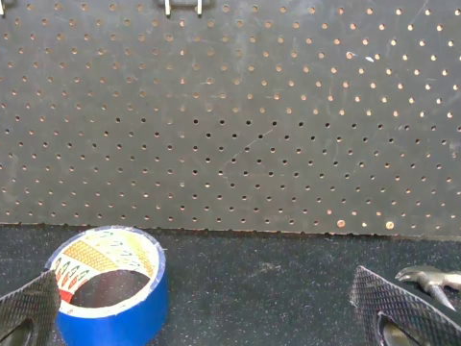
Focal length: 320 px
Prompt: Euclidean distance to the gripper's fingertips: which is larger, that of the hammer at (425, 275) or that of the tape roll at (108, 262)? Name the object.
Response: hammer

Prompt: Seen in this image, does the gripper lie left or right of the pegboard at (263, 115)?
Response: left

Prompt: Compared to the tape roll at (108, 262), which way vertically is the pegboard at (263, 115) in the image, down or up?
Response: up

